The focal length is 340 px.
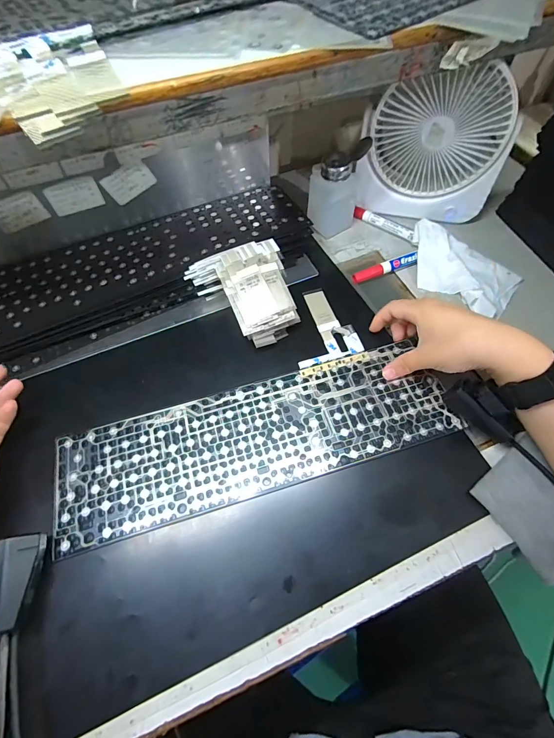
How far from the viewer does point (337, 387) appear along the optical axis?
398 millimetres

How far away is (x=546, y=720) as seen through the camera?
439 millimetres

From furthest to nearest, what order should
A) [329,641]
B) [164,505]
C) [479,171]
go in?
1. [479,171]
2. [164,505]
3. [329,641]

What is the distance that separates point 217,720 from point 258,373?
445 millimetres

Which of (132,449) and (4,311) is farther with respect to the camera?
(4,311)

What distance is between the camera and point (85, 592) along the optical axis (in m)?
0.307

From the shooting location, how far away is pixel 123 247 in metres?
0.471

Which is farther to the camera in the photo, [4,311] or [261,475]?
[4,311]

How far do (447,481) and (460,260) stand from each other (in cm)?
30.9

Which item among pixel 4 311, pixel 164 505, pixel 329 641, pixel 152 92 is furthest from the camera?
pixel 4 311

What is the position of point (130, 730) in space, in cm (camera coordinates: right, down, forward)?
(-11.1, 27.4, 26.2)

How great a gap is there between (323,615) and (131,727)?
16.5cm

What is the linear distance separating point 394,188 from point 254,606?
54.9 centimetres

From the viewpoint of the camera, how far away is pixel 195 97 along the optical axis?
261mm

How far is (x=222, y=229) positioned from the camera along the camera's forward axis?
46.6 cm

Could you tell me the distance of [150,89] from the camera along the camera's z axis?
242 millimetres

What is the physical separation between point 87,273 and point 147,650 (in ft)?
1.373

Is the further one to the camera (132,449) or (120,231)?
(120,231)

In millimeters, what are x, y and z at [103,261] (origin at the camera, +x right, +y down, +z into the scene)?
(-230, -143, 457)

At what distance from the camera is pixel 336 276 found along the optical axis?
1.598 ft

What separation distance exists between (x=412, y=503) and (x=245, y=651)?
19.3 centimetres

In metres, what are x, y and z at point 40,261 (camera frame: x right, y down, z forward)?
(-0.324, -0.147, 0.470)

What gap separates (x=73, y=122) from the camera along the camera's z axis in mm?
223
